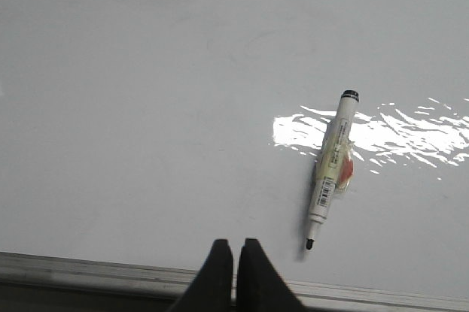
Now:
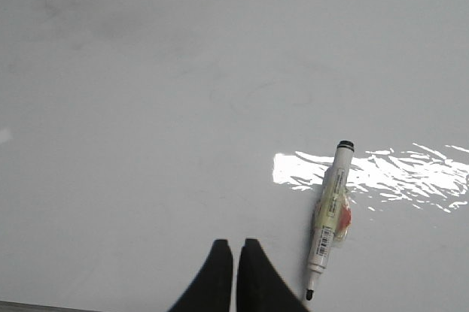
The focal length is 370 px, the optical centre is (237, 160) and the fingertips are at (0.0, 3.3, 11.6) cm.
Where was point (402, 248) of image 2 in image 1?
[404, 200]
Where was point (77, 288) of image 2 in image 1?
[76, 238]
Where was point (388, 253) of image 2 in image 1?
[390, 205]
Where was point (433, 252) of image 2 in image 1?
[435, 203]
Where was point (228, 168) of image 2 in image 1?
[226, 121]
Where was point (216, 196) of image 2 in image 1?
[214, 149]
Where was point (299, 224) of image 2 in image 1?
[299, 176]
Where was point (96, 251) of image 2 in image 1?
[94, 203]
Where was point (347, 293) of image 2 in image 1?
[347, 242]
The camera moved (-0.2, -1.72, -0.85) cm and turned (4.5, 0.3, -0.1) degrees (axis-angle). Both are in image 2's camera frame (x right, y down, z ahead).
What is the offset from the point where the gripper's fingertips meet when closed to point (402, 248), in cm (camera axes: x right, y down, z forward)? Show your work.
Match in image 1: (404, 200)
Lens distortion: small
Without the rotation = (404, 200) rotated by (-4.5, -0.3, 0.1) degrees = (404, 230)
Shift in y = 230 - 248 = -18 px
Pixels from centre = 230 - 160 = 70 px
Depth = (focal length * move down - pixels from centre * move ahead) / shift = (370 * (-1.72) - 70 * (-0.85)) / (-18) = (-636.4 - (-59.5)) / (-18) = -576.9 / (-18) = 32.0 cm
Right of the camera ~ 14.1 cm
Down from the camera ~ 7.6 cm
Offset = (right, down, depth) - fingertips = (14.1, 7.6, 32.0) - (0.0, 3.3, 11.6) = (14.1, 4.3, 20.4) cm
Between the fingers? no
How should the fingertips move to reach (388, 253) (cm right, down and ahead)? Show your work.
Match in image 1: (390, 205)
Lens distortion: small
Without the rotation = (390, 205) rotated by (-4.5, -0.3, 0.1) degrees = (390, 235)
Shift in y = 235 - 253 = -18 px
Pixels from centre = 235 - 160 = 75 px
Depth = (focal length * move down - pixels from centre * move ahead) / shift = (370 * (-1.72) - 75 * (-0.85)) / (-18) = (-636.4 - (-63.75)) / (-18) = -572.65 / (-18) = 31.8 cm
Right of the camera ~ 12.8 cm
Down from the camera ~ 8.0 cm
Offset = (right, down, depth) - fingertips = (12.8, 8.0, 31.8) - (0.0, 3.3, 11.6) = (12.8, 4.7, 20.2) cm
Between the fingers? no
